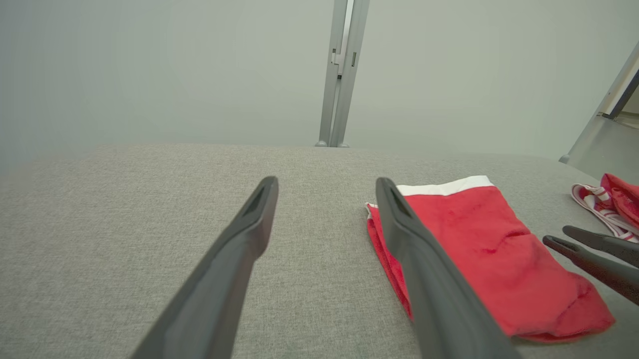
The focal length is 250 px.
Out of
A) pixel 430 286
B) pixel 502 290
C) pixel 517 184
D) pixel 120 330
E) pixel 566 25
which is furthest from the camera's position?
pixel 566 25

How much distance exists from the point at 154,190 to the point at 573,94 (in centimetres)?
122.0

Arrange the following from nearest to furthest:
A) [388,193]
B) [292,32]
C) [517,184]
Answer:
[388,193]
[517,184]
[292,32]

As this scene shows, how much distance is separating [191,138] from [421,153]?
60.8 centimetres

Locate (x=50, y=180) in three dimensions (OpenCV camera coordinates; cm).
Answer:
(-33.3, 1.1, 28.4)

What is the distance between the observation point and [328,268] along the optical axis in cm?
21.7

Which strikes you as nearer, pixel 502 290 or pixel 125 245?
pixel 502 290

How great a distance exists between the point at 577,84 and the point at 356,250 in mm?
1061

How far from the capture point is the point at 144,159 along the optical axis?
1.118 feet

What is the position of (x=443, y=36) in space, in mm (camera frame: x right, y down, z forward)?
(332, -361, 642)

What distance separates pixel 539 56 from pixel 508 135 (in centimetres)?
26.3

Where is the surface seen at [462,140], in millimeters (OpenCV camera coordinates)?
(490, -106, 827)

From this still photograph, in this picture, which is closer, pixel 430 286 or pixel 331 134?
pixel 430 286

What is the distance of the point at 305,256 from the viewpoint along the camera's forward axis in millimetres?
225

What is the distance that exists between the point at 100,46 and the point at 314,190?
63.9 centimetres

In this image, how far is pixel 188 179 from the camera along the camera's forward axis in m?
0.30

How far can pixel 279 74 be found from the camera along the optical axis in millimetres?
639

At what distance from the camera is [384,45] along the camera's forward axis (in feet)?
2.08

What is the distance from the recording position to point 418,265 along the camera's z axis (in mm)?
69

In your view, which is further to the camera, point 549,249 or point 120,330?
point 549,249

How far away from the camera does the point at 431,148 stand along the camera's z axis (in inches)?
32.59

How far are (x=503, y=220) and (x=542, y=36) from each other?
0.77 meters

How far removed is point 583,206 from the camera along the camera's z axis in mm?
359
